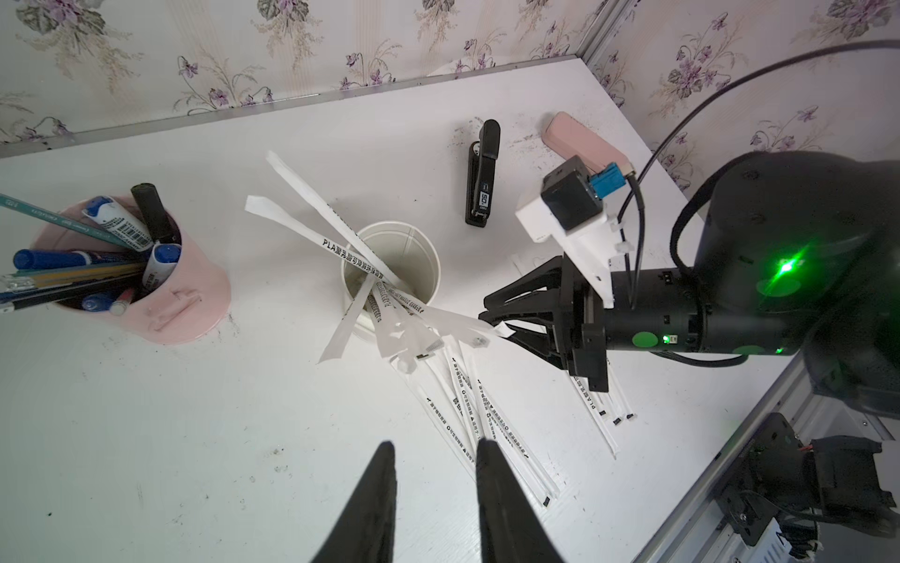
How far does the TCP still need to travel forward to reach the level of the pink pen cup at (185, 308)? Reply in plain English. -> The approach depth from the fingertips to the pink pen cup at (185, 308) is about 17.3cm.
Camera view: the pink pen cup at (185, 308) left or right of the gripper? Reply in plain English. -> With the gripper as reference, the pink pen cup at (185, 308) sits to the left.
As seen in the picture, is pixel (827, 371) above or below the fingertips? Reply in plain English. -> In the picture, pixel (827, 371) is above the fingertips.
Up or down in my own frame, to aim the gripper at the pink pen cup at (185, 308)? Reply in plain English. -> To aim directly at the pink pen cup at (185, 308), the end effector must shift, in its own frame, down.
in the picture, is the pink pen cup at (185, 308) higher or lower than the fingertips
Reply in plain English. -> In the picture, the pink pen cup at (185, 308) appears higher than the fingertips.
